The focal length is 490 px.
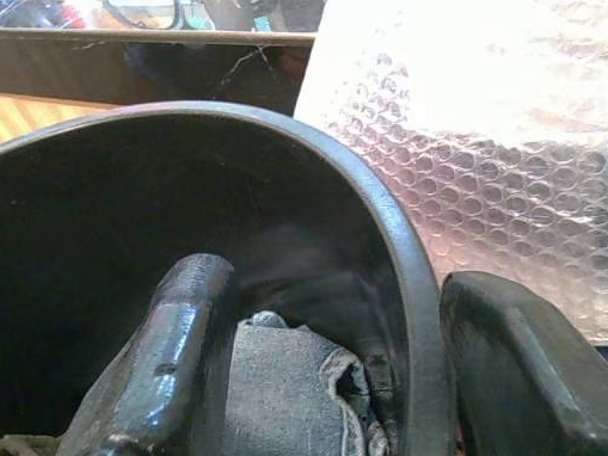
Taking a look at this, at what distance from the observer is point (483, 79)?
168mm

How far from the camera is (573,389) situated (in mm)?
61

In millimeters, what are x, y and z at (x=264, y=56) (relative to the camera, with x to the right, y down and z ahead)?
(-36, -157, 447)

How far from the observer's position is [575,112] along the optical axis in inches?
6.35

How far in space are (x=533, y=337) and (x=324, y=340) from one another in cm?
21.7

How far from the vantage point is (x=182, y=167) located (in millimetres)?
252

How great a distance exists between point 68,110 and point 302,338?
1.941ft

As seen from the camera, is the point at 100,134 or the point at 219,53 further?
the point at 219,53

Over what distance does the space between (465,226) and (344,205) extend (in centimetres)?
5.0

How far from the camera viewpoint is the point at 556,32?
15.0 centimetres

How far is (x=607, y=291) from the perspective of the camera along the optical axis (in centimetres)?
17.1

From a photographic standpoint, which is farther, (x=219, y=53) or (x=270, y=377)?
(x=219, y=53)

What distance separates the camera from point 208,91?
1.720 feet

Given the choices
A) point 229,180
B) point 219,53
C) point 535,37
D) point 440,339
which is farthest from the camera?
point 219,53

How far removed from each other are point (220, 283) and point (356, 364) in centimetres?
18.8

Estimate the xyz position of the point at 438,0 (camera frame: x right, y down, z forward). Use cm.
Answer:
(4.6, -7.8, 16.9)

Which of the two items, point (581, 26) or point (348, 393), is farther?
point (348, 393)

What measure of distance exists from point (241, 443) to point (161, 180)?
0.159 m

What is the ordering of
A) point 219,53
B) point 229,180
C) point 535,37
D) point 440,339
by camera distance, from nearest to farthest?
1. point 440,339
2. point 535,37
3. point 229,180
4. point 219,53

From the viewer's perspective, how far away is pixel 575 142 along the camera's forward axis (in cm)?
16.5

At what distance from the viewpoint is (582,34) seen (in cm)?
14.8

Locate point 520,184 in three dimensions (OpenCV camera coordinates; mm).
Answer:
(77, -15, 174)

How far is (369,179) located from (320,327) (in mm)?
156
